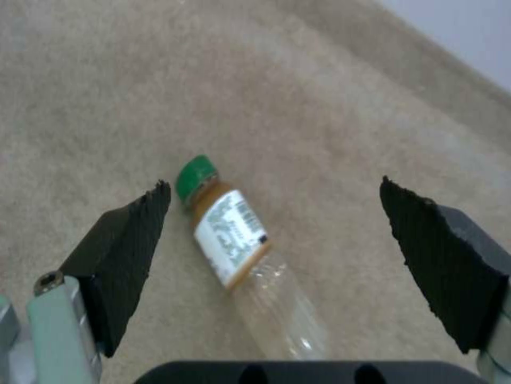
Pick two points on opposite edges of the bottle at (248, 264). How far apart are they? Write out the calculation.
Actual size ≈ 5.0 cm
Opposite edges: (221, 281), (272, 250)
Apparent size = √((272 - 221)² + (281 - 250)²) = 60 px
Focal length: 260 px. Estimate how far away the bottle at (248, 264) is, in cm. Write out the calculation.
Depth = focal length · actual size / apparent size = 260 · 5.0 / 60 = 21.7 cm
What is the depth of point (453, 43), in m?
0.551
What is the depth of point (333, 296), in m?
0.271
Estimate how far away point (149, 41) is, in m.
0.330
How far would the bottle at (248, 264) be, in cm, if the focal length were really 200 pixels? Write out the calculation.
Depth = focal length · actual size / apparent size = 200 · 5.0 / 60 = 16.7 cm
